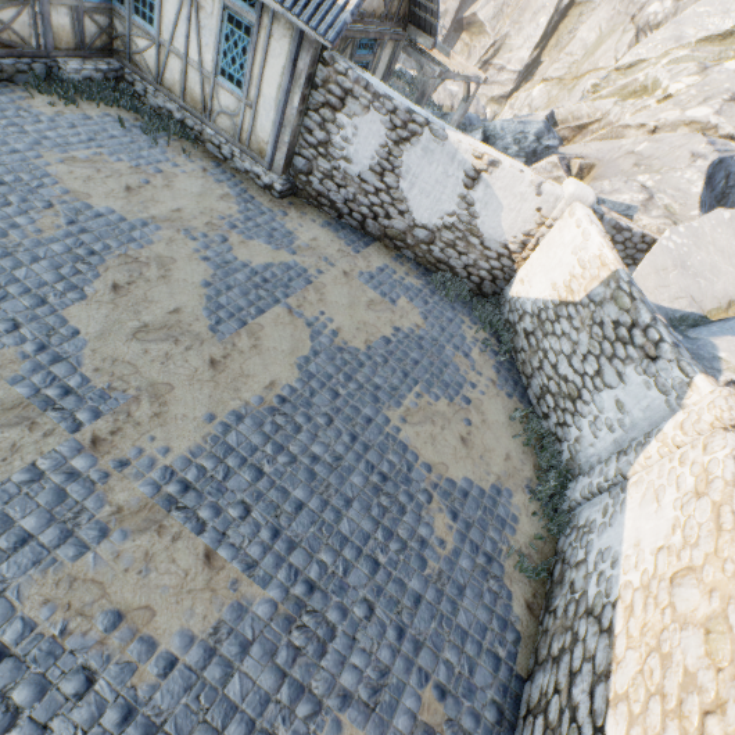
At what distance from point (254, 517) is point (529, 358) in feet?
22.6

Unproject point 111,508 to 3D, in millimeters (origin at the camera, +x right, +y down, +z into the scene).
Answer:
(-2942, 1632, 5123)

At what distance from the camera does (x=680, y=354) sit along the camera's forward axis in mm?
6725

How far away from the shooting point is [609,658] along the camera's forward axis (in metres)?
4.63

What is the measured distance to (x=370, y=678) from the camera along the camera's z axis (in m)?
4.94

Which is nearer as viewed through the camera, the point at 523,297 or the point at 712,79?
the point at 523,297

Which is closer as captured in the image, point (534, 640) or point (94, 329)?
point (534, 640)

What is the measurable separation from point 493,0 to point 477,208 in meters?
33.9

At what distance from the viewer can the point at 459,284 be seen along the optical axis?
11.2m

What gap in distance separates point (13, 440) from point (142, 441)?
1.32 metres

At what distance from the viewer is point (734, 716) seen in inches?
127

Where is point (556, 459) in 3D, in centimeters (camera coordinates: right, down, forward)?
(362, 178, 831)

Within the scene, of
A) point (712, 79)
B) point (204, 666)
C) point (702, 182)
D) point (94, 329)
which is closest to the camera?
point (204, 666)

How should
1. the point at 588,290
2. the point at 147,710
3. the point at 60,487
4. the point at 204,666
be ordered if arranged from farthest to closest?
the point at 588,290 → the point at 60,487 → the point at 204,666 → the point at 147,710

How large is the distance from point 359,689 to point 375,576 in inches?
50.0

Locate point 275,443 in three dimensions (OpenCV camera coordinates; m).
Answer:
(-1.34, 1.12, 6.48)

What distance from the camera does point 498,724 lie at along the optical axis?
5.11 metres

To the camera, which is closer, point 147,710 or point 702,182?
point 147,710

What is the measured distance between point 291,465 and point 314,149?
745cm

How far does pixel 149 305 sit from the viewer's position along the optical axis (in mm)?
7245

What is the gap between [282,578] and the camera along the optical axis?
5.30 meters

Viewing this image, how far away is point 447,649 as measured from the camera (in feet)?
17.9

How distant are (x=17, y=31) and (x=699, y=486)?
14289 millimetres
